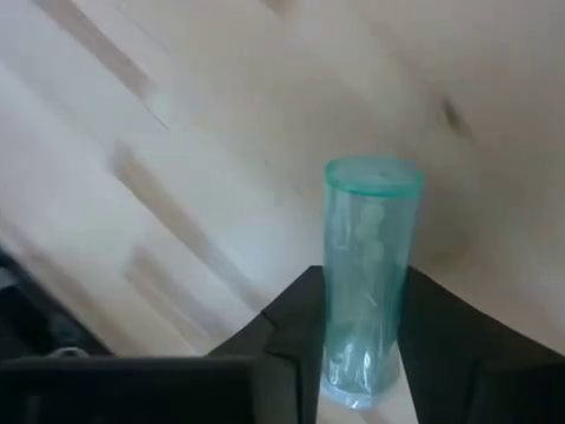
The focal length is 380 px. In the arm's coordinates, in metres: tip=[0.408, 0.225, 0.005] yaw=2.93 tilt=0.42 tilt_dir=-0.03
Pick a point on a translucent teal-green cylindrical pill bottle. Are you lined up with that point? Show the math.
Translucent teal-green cylindrical pill bottle: pixel (366, 282)
Going straight down, the gripper lands at: (359, 279)
Gap right in the image ≈ 0.005 m
Gap up in the image ≈ 0.008 m
Image right, in the arm's axes = (cos(yaw), sin(yaw)) = (cos(2.93), sin(2.93)) = (-0.978, 0.210)
Image up, in the arm's axes = (-sin(yaw), cos(yaw)) = (-0.210, -0.978)
Move = gap right × image right + gap up × image up = 0.005 × (-0.978, 0.210) + 0.008 × (-0.210, -0.978) = (-0.007, -0.007) m
Goal = tip + move = (0.408, 0.225) + (-0.007, -0.007) = (0.401, 0.218) m
Distance to move = √((-0.007)² + (-0.007)²) = 0.010 m
Lined up (within 0.02 m)? 0.010 < 0.02, so yes
